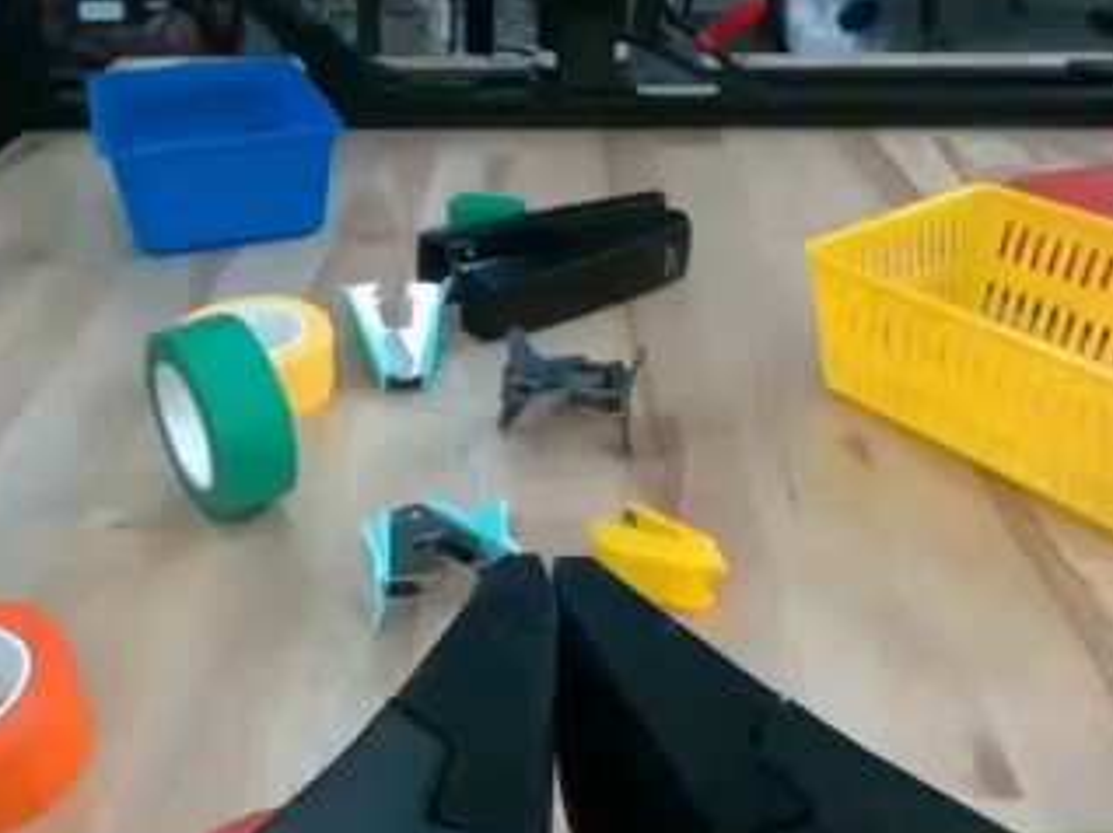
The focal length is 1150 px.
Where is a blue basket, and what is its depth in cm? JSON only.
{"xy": [201, 110], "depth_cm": 65.4}
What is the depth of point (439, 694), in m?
0.08
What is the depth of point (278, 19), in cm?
69.9
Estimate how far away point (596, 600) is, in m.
0.10
